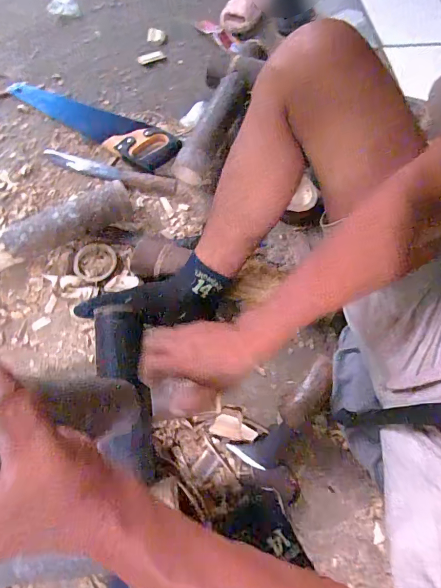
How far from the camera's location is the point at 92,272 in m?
0.67

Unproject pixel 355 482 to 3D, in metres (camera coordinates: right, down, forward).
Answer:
(0.191, 0.268, 0.591)

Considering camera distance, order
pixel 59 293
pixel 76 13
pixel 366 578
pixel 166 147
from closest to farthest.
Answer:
1. pixel 366 578
2. pixel 59 293
3. pixel 166 147
4. pixel 76 13

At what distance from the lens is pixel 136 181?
73.3 centimetres

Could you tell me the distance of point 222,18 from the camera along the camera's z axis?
91.1 centimetres

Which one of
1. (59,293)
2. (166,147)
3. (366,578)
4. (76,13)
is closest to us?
(366,578)

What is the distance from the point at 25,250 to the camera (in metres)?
0.62

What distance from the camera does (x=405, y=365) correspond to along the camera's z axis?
0.43 m

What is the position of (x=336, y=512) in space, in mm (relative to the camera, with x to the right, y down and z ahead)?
(159, 303, 578)

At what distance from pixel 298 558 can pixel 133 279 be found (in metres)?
0.44

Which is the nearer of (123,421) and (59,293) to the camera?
(123,421)

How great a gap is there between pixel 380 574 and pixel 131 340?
1.477ft

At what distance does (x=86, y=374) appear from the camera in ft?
2.01

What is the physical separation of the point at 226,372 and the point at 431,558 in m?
0.32

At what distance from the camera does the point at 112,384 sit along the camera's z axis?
55.7cm

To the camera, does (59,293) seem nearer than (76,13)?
Yes

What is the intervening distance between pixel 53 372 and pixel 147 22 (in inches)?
43.49

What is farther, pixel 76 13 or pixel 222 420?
pixel 76 13

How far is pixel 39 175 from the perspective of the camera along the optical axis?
29.16 inches

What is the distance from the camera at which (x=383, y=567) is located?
1.830ft

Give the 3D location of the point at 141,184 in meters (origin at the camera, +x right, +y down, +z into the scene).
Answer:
(-0.163, -0.224, 0.734)

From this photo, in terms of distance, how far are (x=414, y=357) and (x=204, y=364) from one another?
0.29 m

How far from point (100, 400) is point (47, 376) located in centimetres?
11.6
